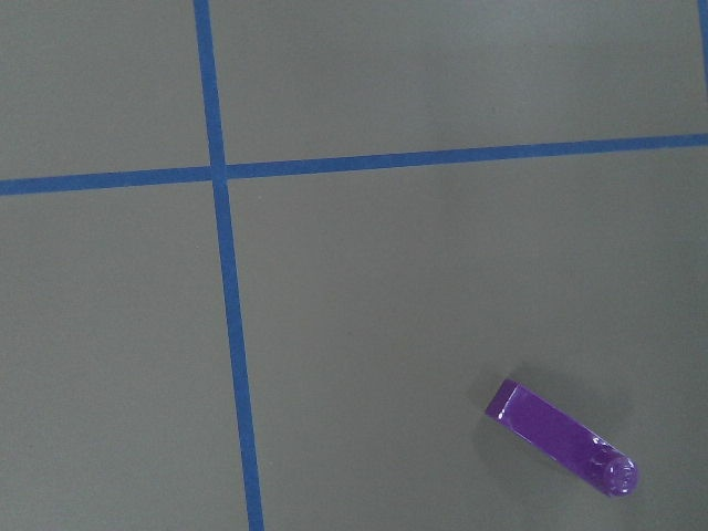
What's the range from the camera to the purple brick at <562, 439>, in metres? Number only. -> 0.363
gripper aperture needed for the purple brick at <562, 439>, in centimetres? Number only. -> 3.1
